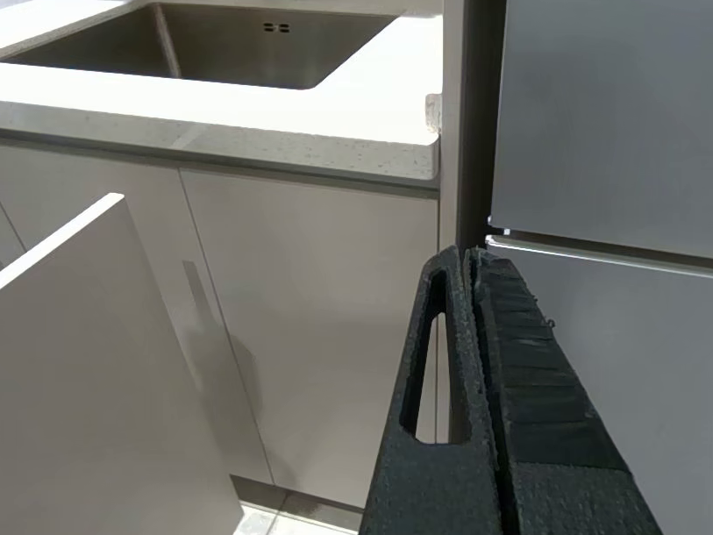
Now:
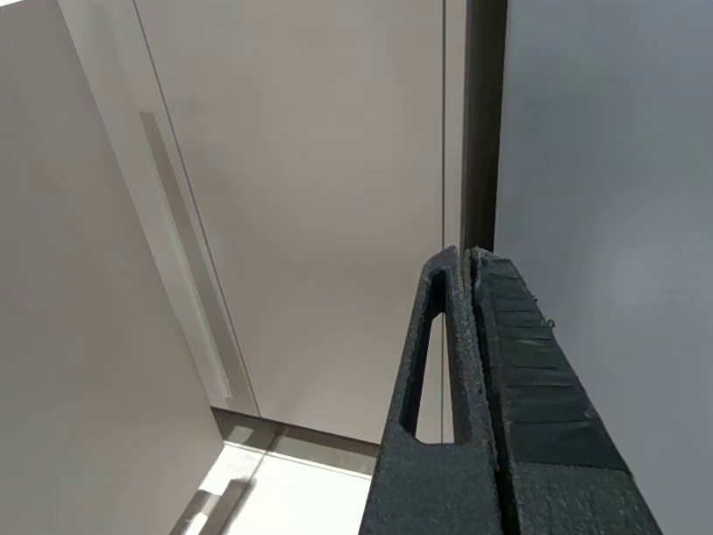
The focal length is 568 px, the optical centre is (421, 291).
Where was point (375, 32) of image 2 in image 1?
[381, 228]
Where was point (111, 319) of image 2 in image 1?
[159, 431]
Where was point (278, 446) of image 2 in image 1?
[289, 506]
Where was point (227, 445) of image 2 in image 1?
[244, 505]
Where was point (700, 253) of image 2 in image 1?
[631, 418]
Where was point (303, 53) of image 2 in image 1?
[323, 235]
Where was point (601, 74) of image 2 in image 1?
[553, 301]
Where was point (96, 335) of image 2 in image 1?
[147, 447]
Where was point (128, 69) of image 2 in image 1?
[174, 230]
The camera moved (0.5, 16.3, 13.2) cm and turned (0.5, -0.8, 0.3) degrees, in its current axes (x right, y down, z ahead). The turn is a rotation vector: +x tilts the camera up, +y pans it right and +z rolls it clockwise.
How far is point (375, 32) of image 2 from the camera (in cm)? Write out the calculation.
Same point in image 1: (381, 228)
Lens distortion: small
Corrected for the turn = (381, 228) rotated by (-0.5, 0.8, -0.3) degrees = (389, 233)
Parallax in y = 233 − 32 = 201 px
Pixels from centre = 233 − 291 = -58 px
Depth = (focal length × move down − pixels from centre × move ahead) ÷ parallax = (568 × 16.3 − (-58) × 13.2) ÷ 201 = (9258.4 − (-765.6)) ÷ 201 = 10024 ÷ 201 = 49.9 cm
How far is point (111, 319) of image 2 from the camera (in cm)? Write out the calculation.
Same point in image 1: (159, 431)
Lens distortion: small
Corrected for the turn = (159, 431) rotated by (-0.5, 0.8, -0.3) degrees = (169, 437)
Parallax in y = 437 − 319 = 118 px
Pixels from centre = 437 − 291 = 146 px
Depth = (focal length × move down − pixels from centre × move ahead) ÷ parallax = (568 × 16.3 − 146 × 13.2) ÷ 118 = (9258.4 − 1927.2) ÷ 118 = 7331.2 ÷ 118 = 62.1 cm
